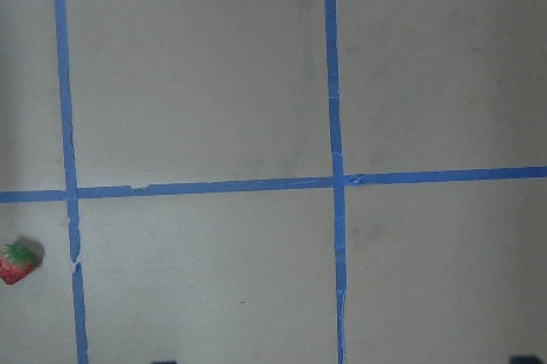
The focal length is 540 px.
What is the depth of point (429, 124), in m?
0.493
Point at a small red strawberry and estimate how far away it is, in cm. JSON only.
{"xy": [15, 261], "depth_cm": 47.0}
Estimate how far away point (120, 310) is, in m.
0.501
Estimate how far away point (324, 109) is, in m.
0.491
